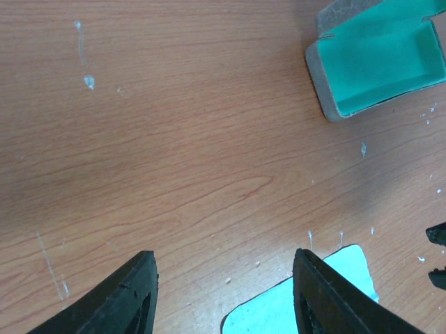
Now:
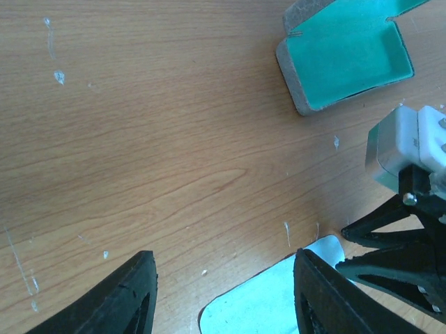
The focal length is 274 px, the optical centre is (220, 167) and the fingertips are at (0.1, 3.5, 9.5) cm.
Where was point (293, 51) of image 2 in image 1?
[323, 55]
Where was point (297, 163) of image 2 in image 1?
[323, 170]
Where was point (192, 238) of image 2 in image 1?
[217, 246]
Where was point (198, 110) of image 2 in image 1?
[225, 116]
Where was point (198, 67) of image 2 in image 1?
[227, 70]
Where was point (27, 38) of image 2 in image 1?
[59, 42]
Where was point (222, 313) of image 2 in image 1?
[244, 321]
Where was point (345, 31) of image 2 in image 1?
[378, 32]
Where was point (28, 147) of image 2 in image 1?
[60, 153]
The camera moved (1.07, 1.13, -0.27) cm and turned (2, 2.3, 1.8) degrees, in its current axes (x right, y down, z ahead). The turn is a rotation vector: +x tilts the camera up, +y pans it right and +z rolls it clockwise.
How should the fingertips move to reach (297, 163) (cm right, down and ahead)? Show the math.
In image 1: (323, 170)
Lens distortion: small
Without the rotation = (323, 170) rotated by (-2, -2.3, -1.8) degrees = (311, 176)
Disparity in x = 311 - 297 = 14 px
Pixels from centre = 311 - 220 = 91 px
Depth = (focal length * move right - pixels from centre * move ahead) / disparity = (274 * 1.07 - 91 * (-0.27)) / 14 = (293.18 - (-24.57)) / 14 = 317.75 / 14 = 22.7 cm
Right of the camera = (x - centre x) * depth / focal length = (297 - 220) * 22.7 / 274 = 6.4 cm
Down from the camera = (y - centre y) * depth / focal length = (163 - 167) * 22.7 / 274 = -0.3 cm
From the fingertips = (right, down, depth) - fingertips = (6.4, -0.3, 22.7) - (0.1, 3.5, 9.5) = (6.3, -3.8, 13.2) cm
Between the fingers? no
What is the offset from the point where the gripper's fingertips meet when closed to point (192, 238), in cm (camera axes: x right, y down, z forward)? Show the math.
In image 1: (217, 246)
Lens distortion: small
Without the rotation = (217, 246) rotated by (-2, -2.3, -1.8) degrees = (209, 257)
Disparity in y = 257 - 238 = 19 px
Pixels from centre = 257 - 167 = 90 px
Depth = (focal length * move down - pixels from centre * move ahead) / disparity = (274 * 1.13 - 90 * (-0.27)) / 19 = (309.62 - (-24.3)) / 19 = 333.92 / 19 = 17.6 cm
Right of the camera = (x - centre x) * depth / focal length = (192 - 220) * 17.6 / 274 = -1.8 cm
Down from the camera = (y - centre y) * depth / focal length = (238 - 167) * 17.6 / 274 = 4.6 cm
From the fingertips = (right, down, depth) - fingertips = (-1.8, 4.6, 17.6) - (0.1, 3.5, 9.5) = (-1.9, 1.1, 8.1) cm
Between the fingers? no
